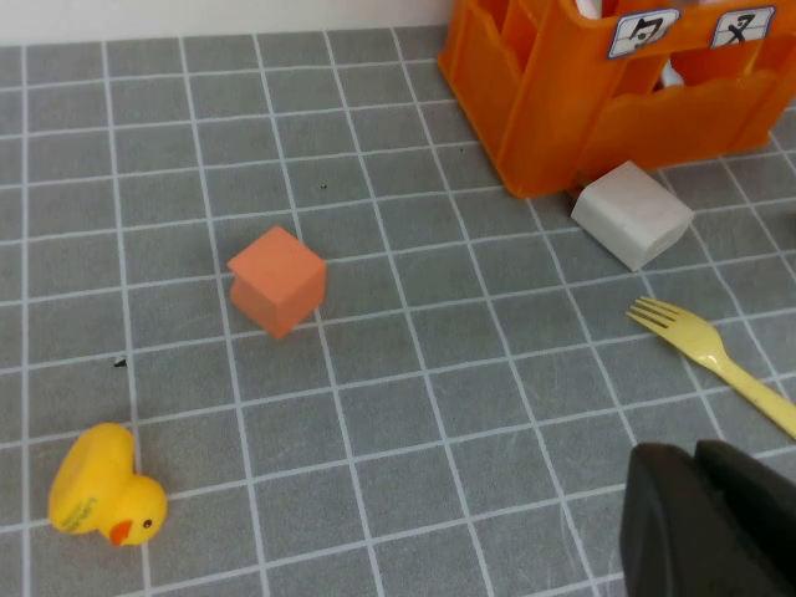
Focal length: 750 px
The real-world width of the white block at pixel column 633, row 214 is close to 6 cm.
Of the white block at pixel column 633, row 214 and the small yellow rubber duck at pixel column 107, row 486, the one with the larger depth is the white block.
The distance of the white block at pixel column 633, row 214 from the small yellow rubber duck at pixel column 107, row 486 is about 32 cm.
